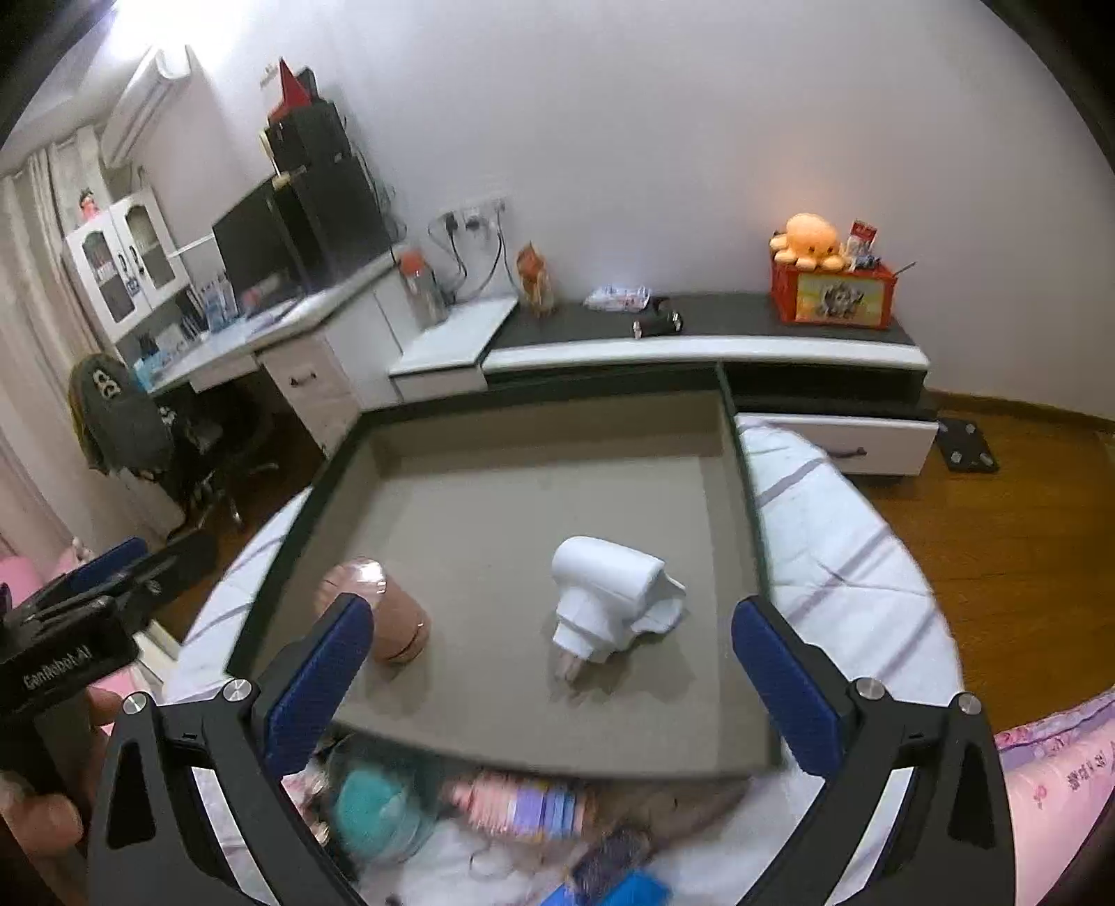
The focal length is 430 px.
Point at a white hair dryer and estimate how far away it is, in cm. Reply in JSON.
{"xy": [614, 593], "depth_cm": 17.1}
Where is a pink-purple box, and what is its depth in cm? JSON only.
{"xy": [523, 809], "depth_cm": 11.8}
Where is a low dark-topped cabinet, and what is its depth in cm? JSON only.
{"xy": [697, 335], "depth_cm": 95.5}
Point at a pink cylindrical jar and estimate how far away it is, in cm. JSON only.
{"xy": [391, 614], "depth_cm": 20.1}
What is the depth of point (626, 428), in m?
0.291
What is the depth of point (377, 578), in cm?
20.3
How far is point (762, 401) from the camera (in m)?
0.912
